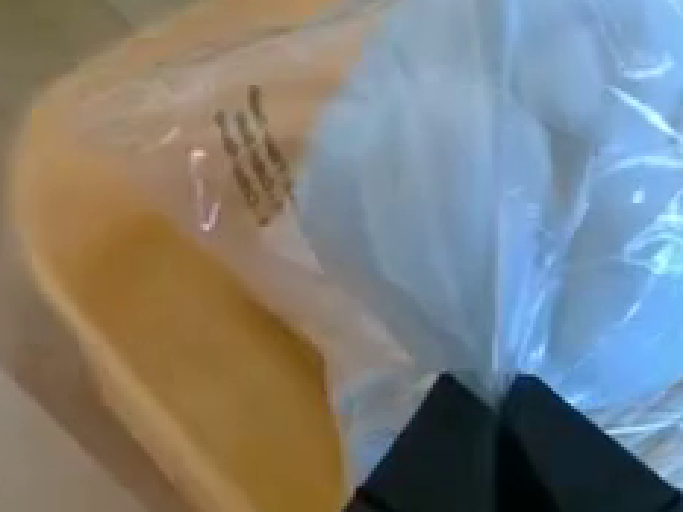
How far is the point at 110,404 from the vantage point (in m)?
0.234

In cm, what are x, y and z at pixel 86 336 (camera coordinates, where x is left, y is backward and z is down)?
(4.2, -16.4, 1.4)

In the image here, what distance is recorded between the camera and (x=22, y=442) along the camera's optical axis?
0.757 ft

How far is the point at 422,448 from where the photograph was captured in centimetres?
8.4

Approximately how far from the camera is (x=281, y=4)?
21.3cm

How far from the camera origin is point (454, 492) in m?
0.075

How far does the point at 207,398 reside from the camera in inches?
9.54

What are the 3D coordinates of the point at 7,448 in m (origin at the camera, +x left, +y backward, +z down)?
(0.078, -0.229, 0.045)

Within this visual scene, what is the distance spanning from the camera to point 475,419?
9.1 centimetres

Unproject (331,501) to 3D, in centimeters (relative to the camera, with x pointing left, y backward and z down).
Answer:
(0.2, -23.8, 6.1)

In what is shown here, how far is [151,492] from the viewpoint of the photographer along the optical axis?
23.2 centimetres

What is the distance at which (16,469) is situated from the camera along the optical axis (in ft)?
0.747
